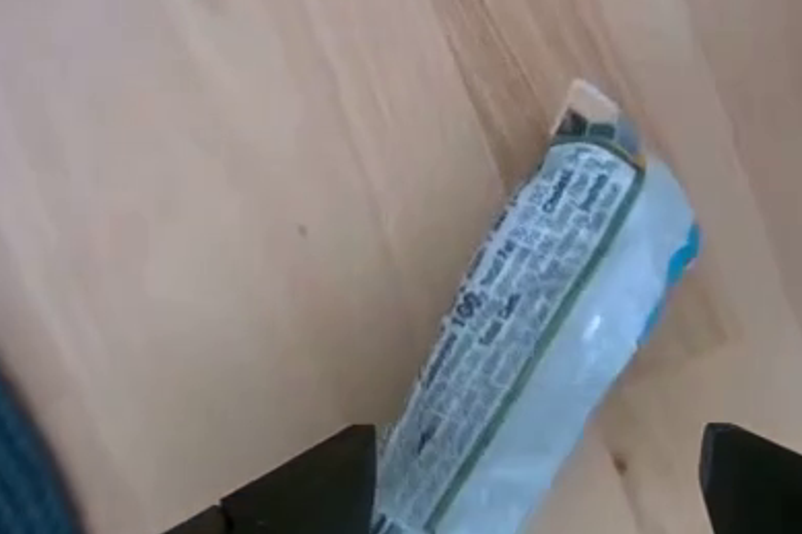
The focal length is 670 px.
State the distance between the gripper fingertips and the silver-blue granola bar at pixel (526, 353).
about 0.02 m
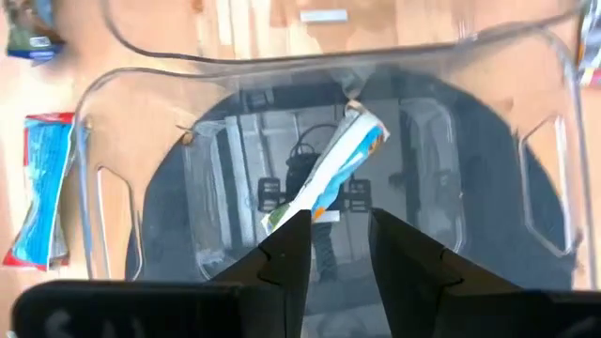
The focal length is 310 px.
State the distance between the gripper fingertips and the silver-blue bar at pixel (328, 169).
about 0.12 m
